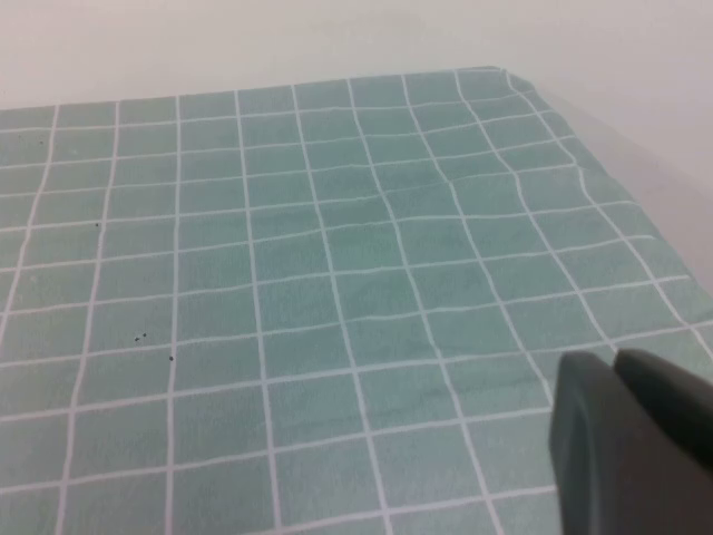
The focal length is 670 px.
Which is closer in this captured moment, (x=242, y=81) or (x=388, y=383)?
(x=388, y=383)

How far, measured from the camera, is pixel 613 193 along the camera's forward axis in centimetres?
46.0

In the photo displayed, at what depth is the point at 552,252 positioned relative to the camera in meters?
0.408

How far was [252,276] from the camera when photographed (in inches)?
15.17

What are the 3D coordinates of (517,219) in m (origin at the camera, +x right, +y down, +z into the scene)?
(0.110, -0.036, 0.435)

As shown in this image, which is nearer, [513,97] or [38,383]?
[38,383]

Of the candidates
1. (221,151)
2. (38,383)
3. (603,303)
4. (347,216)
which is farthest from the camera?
(221,151)

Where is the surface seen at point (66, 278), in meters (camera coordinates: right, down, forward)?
(-0.158, 0.002, 0.382)

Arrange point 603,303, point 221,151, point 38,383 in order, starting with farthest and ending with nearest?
point 221,151 > point 603,303 > point 38,383

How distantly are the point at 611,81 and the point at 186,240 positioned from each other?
0.411 m

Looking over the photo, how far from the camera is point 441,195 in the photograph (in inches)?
17.87

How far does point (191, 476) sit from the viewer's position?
275 millimetres

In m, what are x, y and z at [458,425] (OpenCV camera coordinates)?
(0.049, 0.067, 0.301)

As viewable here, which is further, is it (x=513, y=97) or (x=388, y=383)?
(x=513, y=97)

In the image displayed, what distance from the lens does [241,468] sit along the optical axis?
280 mm

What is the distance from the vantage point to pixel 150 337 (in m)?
0.344

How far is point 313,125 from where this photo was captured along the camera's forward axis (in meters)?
0.529

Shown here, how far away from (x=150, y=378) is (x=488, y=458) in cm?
16.0

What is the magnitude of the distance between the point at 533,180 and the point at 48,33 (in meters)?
0.382

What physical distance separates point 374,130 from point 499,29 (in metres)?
0.158

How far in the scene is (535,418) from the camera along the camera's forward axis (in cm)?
30.7

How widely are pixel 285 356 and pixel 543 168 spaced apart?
0.255 metres

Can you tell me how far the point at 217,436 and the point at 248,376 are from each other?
0.125 feet
